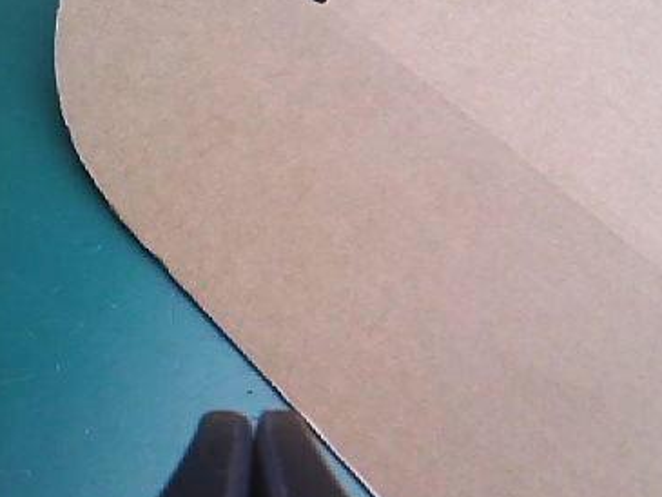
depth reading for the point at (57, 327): 27 centimetres
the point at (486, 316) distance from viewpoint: 28 centimetres
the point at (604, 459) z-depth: 26 centimetres
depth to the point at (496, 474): 26 centimetres
